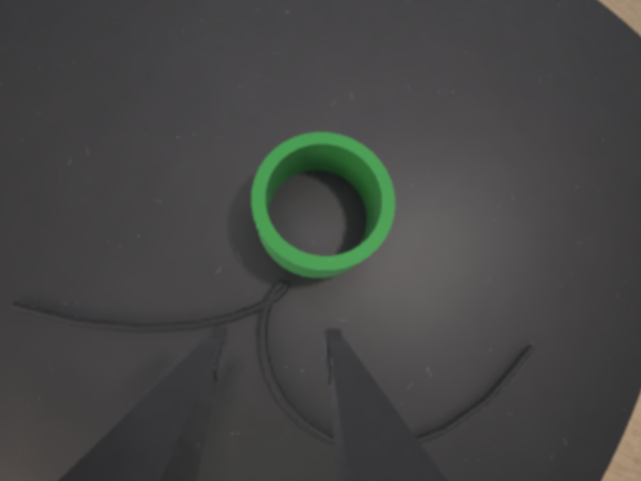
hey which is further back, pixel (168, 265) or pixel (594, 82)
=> pixel (594, 82)
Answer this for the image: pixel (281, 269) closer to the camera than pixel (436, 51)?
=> yes
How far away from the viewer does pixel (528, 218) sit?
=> 31.0 centimetres
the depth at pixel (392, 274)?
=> 28.9 centimetres
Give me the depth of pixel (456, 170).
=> 31.1 centimetres
